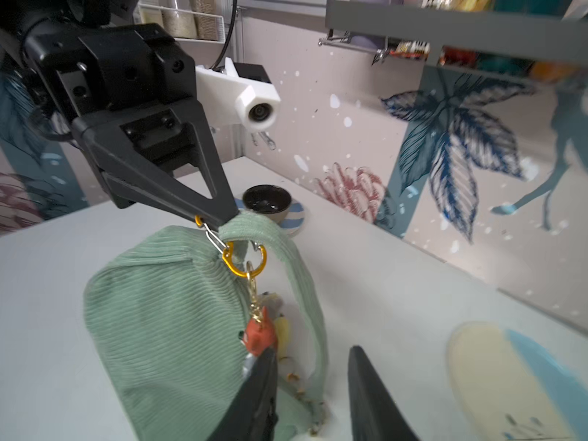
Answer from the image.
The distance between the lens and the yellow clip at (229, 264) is 14 centimeters.
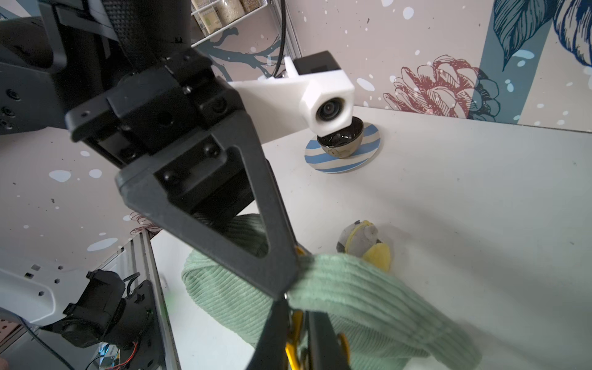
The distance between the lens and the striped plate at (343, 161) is 51 centimeters.
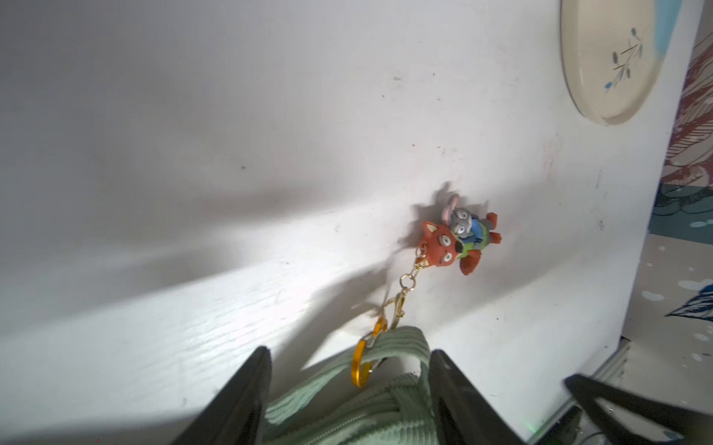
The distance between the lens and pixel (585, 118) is 25 centimeters.
